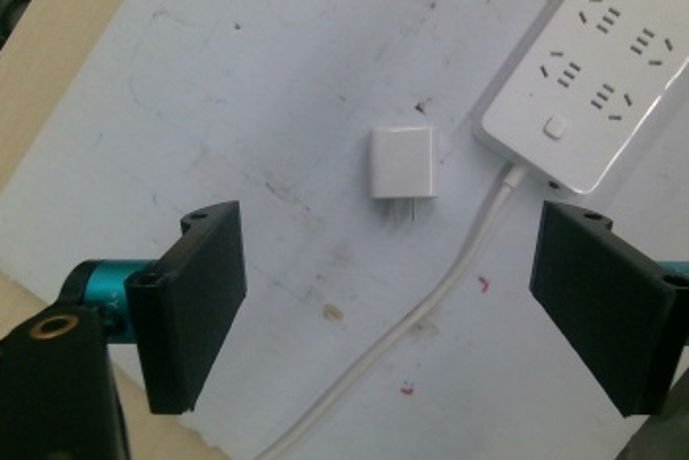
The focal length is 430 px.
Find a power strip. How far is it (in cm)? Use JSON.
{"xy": [619, 42], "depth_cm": 27.4}
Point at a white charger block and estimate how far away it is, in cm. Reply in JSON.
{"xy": [405, 150], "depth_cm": 29.3}
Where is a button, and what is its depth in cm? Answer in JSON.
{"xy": [554, 126], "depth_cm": 27.3}
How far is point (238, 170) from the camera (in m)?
0.33
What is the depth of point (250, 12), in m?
0.33
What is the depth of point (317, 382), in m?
0.32
